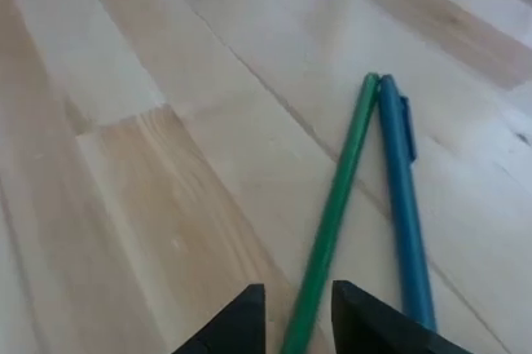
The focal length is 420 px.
Prompt: With x set to the teal-blue pen located at [396, 120]'s center column, would img[:, :x] contain the slim green pencil located at [307, 305]'s center?
A) yes
B) no
Response: A

Prompt: If the arm must grab whichever item is horizontally nearer the right edge of the image, which does it take, the slim green pencil located at [307, 305] or the teal-blue pen located at [396, 120]?
A) the slim green pencil
B) the teal-blue pen
Response: B

Prompt: If the items were numbered upward starting from the bottom of the picture, which of the slim green pencil located at [307, 305] or the teal-blue pen located at [396, 120] gets the smaller number?
A) the teal-blue pen
B) the slim green pencil
Response: B

